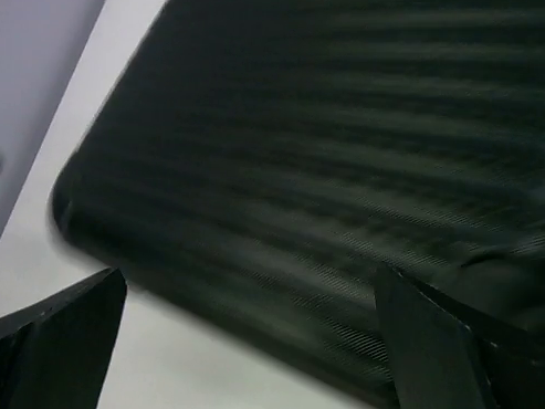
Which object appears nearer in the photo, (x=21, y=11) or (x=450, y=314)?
(x=450, y=314)

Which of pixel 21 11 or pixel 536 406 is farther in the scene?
pixel 21 11

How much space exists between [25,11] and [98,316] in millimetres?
755

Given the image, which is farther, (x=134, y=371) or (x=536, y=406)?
(x=134, y=371)

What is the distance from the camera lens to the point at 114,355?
49.6 cm

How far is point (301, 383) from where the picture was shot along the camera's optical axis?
1.300ft

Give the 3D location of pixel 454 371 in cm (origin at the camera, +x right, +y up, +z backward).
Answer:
(3.7, -3.4, -8.8)

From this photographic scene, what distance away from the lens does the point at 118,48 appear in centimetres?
72.9

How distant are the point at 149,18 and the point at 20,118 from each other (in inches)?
10.68

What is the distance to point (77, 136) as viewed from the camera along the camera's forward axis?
0.685 metres

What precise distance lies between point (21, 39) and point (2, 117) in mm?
131

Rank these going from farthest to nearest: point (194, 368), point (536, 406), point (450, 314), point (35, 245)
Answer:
1. point (35, 245)
2. point (194, 368)
3. point (450, 314)
4. point (536, 406)

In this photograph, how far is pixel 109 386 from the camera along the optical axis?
0.483m

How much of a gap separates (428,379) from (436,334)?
0.013 m

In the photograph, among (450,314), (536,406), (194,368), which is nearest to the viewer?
(536,406)

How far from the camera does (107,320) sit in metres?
0.132

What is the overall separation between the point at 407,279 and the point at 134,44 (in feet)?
2.305

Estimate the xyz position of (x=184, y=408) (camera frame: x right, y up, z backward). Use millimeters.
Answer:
(-90, -207, -435)

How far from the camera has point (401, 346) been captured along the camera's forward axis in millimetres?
122

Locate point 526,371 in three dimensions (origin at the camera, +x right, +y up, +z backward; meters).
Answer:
(0.038, -0.025, -0.065)

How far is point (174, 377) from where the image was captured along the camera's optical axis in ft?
1.487

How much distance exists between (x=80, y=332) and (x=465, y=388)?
92 mm

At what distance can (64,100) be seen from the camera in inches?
29.29
